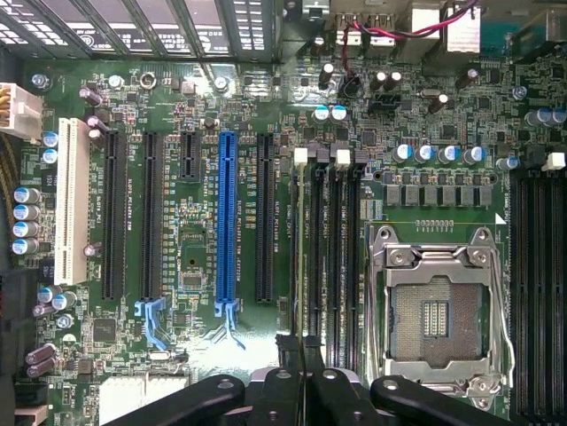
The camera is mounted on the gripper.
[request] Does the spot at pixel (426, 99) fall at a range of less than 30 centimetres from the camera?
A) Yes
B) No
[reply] A) Yes
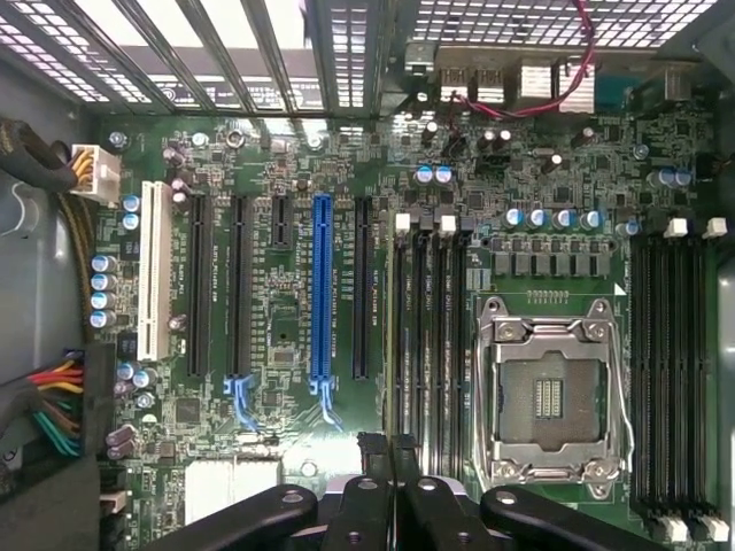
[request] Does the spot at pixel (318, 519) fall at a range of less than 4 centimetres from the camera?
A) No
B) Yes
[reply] A) No
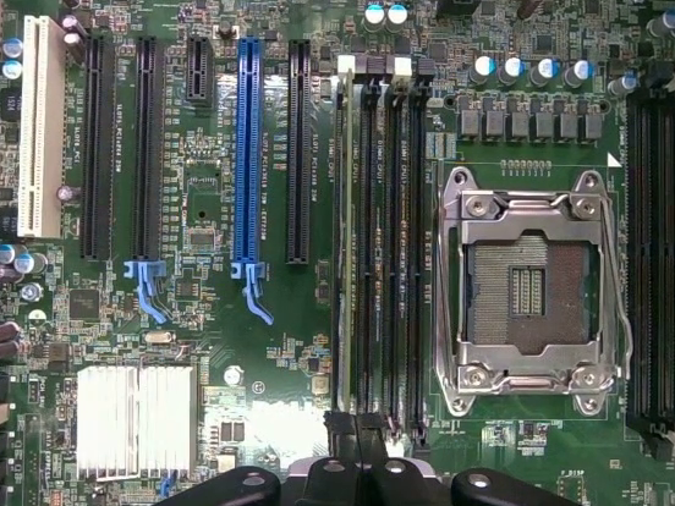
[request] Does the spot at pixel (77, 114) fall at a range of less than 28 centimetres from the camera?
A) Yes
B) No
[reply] A) Yes
